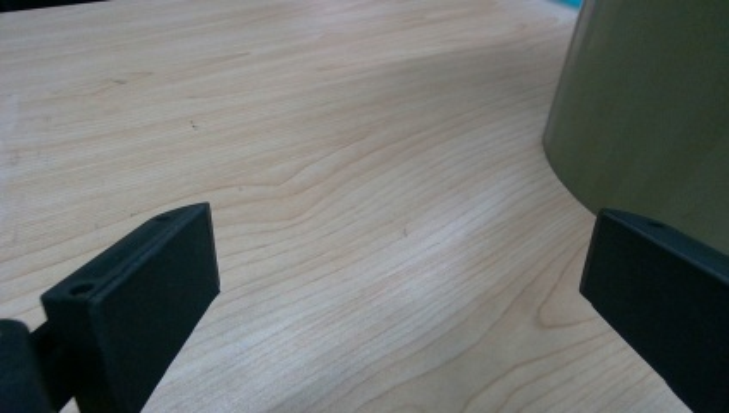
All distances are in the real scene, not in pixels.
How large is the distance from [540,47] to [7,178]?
371 mm

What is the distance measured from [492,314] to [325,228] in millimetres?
76

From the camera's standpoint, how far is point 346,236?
16.1 cm

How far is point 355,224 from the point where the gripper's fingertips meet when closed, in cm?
5.5

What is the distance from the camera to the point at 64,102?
0.239m

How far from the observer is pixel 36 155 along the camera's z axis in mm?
199

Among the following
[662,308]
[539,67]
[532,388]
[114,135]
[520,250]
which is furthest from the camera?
[539,67]

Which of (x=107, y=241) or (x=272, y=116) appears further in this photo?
(x=272, y=116)

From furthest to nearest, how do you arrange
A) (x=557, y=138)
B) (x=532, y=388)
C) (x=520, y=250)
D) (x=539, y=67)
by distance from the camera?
(x=539, y=67), (x=557, y=138), (x=520, y=250), (x=532, y=388)

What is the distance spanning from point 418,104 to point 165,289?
0.669 ft

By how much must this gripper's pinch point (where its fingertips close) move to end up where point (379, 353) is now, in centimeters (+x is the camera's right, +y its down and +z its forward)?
(-0.5, 4.2, 1.1)

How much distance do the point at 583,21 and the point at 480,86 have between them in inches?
3.72

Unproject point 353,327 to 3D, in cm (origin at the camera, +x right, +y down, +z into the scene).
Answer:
(-0.4, 4.3, 13.2)

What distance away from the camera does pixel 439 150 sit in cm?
20.7

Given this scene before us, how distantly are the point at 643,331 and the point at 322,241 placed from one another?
0.113 m

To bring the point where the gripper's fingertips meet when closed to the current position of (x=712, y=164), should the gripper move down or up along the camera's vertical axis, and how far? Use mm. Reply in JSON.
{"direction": "up", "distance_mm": 21}

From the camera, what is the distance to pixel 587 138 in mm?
168

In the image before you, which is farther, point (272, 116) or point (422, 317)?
point (272, 116)

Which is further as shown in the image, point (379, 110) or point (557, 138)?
point (379, 110)

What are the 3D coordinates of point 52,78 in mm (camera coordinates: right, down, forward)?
(-222, -91, 263)

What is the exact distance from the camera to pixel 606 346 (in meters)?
0.127

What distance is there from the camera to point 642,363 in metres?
0.123

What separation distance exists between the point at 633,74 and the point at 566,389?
11.1 centimetres

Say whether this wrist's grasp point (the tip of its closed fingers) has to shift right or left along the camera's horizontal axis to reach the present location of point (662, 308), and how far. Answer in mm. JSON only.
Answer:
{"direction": "right", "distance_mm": 47}

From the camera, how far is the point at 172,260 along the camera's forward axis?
2.86 inches

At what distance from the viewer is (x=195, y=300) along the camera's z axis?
0.266 feet

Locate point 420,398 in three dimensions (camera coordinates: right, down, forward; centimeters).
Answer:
(1.7, 5.9, 11.5)
